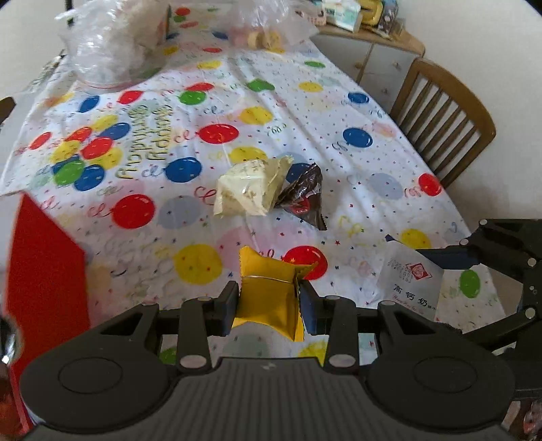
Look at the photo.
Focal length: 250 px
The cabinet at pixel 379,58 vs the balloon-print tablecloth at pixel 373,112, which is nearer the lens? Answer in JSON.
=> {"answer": "balloon-print tablecloth"}
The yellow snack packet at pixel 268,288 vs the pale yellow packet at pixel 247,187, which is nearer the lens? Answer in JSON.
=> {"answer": "yellow snack packet"}
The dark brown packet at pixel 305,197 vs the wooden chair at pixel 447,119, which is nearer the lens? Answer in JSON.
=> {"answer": "dark brown packet"}
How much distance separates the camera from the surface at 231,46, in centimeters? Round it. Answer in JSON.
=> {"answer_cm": 45}
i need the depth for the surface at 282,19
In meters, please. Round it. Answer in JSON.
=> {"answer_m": 0.37}
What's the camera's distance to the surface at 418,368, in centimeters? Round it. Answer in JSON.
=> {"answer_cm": 5}
